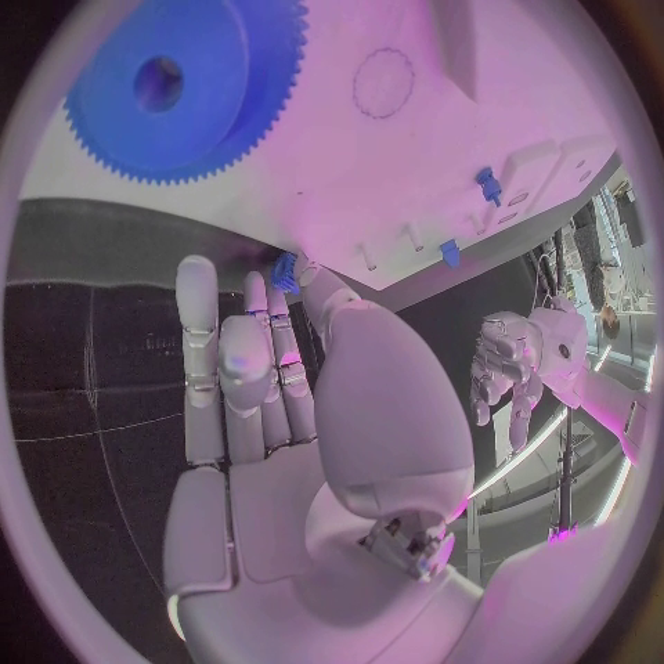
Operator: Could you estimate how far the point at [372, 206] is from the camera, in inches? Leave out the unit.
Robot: 4.2
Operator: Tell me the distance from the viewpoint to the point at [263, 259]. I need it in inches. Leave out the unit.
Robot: 5.1
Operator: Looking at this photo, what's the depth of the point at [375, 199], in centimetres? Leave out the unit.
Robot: 10.1
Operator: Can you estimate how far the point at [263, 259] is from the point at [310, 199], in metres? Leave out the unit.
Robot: 0.058
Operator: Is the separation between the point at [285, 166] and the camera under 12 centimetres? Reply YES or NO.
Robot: YES
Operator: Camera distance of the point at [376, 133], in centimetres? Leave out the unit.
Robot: 6.0
